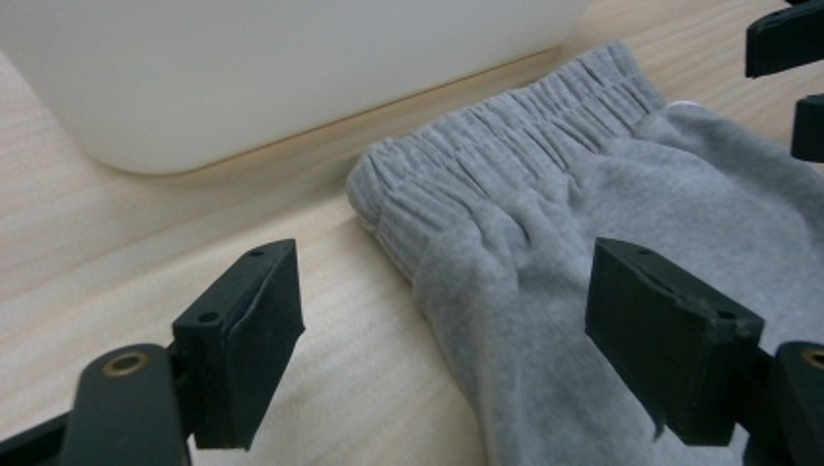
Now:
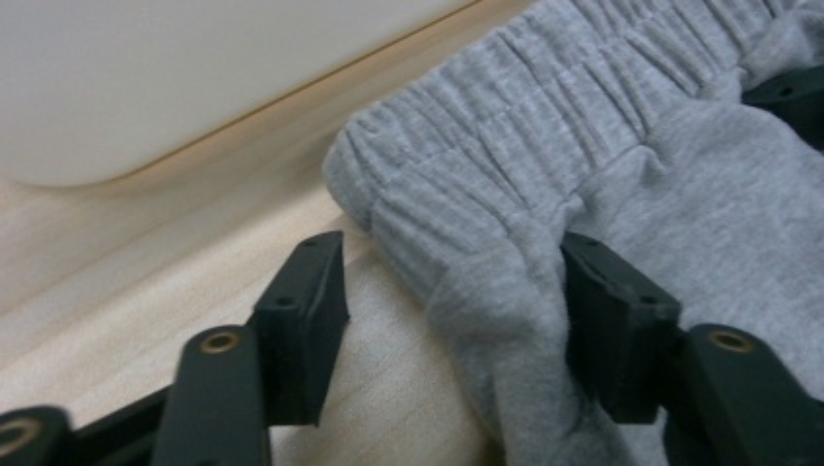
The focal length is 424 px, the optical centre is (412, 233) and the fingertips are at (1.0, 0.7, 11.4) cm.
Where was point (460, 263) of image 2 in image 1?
[437, 236]
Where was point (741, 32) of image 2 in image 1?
[628, 120]
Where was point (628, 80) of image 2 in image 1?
[552, 139]
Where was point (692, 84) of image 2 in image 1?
[595, 146]
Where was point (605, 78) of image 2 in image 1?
[538, 137]
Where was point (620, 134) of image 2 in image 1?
[551, 167]
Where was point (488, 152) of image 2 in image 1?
[463, 167]
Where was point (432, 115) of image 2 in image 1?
[425, 148]
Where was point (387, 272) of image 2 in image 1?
[384, 257]
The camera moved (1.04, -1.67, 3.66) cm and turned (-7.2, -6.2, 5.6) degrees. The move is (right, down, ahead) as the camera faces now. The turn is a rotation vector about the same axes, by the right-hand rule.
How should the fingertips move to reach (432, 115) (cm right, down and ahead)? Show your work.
Same point in image 1: (425, 148)
Lens distortion: small
With the camera's turn undone = (425, 148) rotated by (7.2, 6.2, -5.6) degrees = (461, 87)
Disparity in x = 461 − 432 = 29 px
Pixels from centre = 461 − 412 = 49 px
Depth = (focal length × move right − pixels from centre × move ahead) / disparity = (424 × 1.04 − 49 × 3.66) / 29 = (440.96 − 179.34) / 29 = 261.62 / 29 = 9.0 cm
Right of the camera = (x − centre x) × depth / focal length = (432 − 412) × 9.0 / 424 = 0.4 cm
Down from the camera = (y − centre y) × depth / focal length = (115 − 233) × 9.0 / 424 = -2.5 cm
From the fingertips = (right, down, depth) − fingertips = (0.4, -2.5, 9.0) − (1.0, 0.7, 11.4) = (-0.6, -3.2, -2.4) cm
Between the fingers? no
